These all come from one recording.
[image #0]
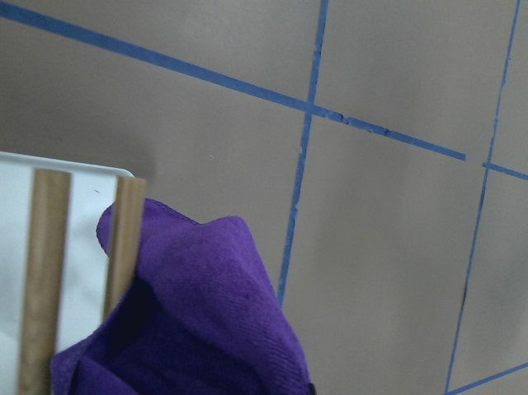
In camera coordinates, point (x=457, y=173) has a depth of 23.0 inches.
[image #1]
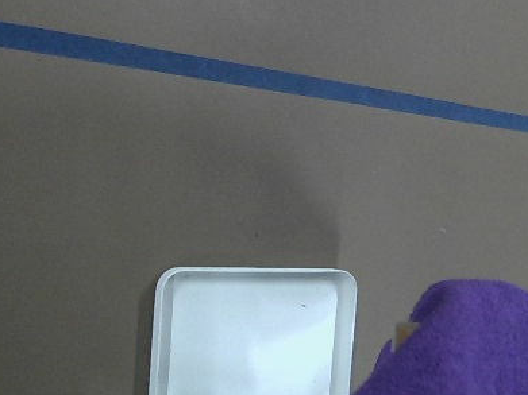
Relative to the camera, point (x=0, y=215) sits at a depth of 9.8 inches.
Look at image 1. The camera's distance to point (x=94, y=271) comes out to 10.5 inches.
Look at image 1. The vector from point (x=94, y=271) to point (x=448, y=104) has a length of 8.6 inches.
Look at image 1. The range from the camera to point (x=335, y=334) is 12.9 inches.
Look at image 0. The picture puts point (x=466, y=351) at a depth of 26.8 inches.
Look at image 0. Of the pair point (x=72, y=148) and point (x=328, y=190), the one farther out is point (x=328, y=190).
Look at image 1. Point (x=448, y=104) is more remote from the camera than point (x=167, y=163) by 3.2 inches.
